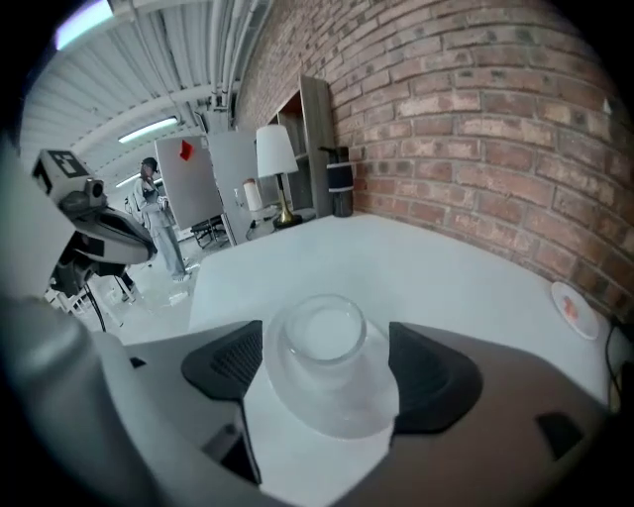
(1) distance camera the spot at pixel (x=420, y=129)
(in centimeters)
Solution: 28.5 cm
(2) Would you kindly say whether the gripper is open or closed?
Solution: It is open.
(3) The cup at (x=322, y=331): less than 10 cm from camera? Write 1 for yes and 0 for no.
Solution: 0
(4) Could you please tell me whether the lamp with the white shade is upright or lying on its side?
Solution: It is upright.
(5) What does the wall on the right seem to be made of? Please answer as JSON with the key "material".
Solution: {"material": "brick"}
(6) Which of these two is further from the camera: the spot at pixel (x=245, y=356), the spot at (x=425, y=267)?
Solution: The spot at (x=425, y=267)
